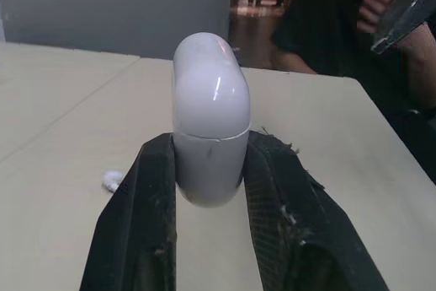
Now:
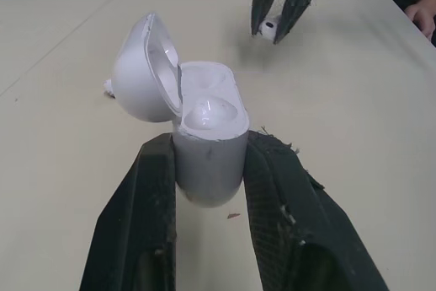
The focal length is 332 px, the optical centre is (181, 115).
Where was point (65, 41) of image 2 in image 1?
[65, 113]
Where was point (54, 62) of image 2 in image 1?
[52, 134]
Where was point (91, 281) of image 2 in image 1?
on the gripper
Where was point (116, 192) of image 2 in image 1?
on the gripper
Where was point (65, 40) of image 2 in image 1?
[66, 112]
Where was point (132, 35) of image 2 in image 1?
moved
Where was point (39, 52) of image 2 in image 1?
[38, 120]
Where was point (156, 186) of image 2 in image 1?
on the gripper
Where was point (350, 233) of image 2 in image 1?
on the gripper
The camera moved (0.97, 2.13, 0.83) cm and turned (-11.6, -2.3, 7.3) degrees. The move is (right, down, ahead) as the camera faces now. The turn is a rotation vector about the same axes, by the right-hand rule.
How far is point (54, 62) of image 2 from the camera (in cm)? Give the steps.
Same point in image 1: (52, 134)
Lens distortion: small
With the camera's turn undone = (52, 134) rotated by (11.6, 2.3, -7.3) degrees = (66, 82)
Disparity in y = 82 − 62 = 20 px
Pixels from centre = 82 − 115 = -33 px
Depth = (focal length × move down − pixels from centre × move ahead) ÷ disparity = (332 × 2.13 − (-33) × 0.83) ÷ 20 = (707.16 − (-27.39)) ÷ 20 = 734.55 ÷ 20 = 36.7 cm
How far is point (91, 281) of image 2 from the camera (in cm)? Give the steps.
Same point in image 1: it moves with the camera, so can't triangulate
Depth ≈ 5.7 cm
